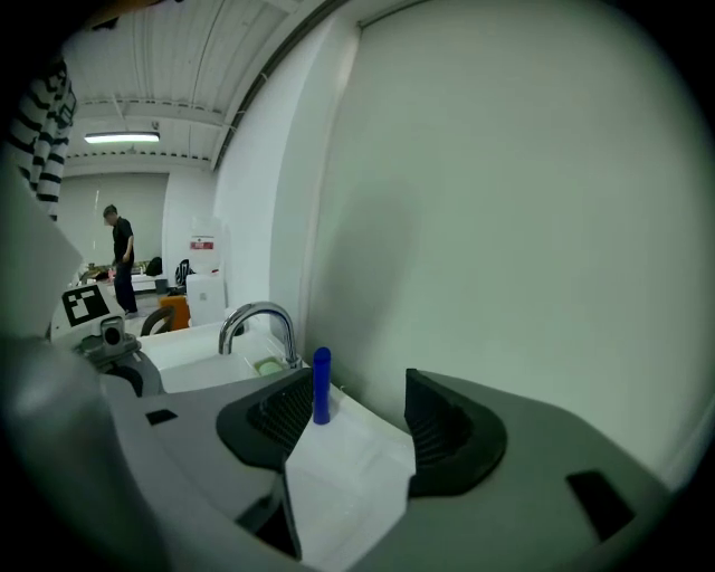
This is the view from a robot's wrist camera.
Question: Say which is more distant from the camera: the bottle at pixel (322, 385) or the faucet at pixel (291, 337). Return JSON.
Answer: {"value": "faucet"}

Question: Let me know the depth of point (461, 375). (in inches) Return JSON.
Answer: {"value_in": 12.1}

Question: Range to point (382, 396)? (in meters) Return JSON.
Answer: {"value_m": 0.444}

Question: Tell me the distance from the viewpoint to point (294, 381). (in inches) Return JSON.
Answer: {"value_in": 3.1}

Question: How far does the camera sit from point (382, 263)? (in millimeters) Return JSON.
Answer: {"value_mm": 421}

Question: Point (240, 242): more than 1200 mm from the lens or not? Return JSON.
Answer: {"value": false}

